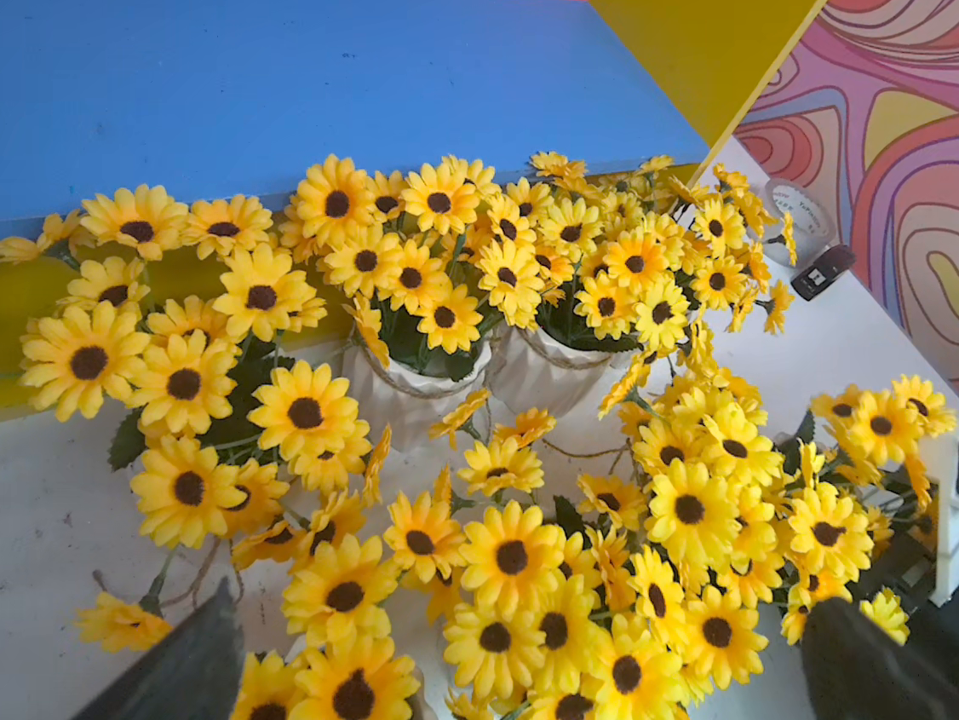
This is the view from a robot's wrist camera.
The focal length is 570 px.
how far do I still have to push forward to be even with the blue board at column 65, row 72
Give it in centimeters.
23.4 cm
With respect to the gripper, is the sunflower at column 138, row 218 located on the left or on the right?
left
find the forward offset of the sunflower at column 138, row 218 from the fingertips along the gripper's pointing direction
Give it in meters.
0.150 m
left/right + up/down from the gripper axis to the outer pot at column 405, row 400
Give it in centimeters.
left: 6.6 cm / down: 10.8 cm
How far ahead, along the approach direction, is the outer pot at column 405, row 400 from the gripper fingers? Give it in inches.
8.3 in
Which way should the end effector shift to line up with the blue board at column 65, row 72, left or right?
left
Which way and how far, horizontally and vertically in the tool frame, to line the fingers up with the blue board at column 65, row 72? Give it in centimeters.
left: 22.2 cm / up: 5.7 cm
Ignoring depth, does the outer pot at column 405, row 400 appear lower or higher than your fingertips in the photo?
higher
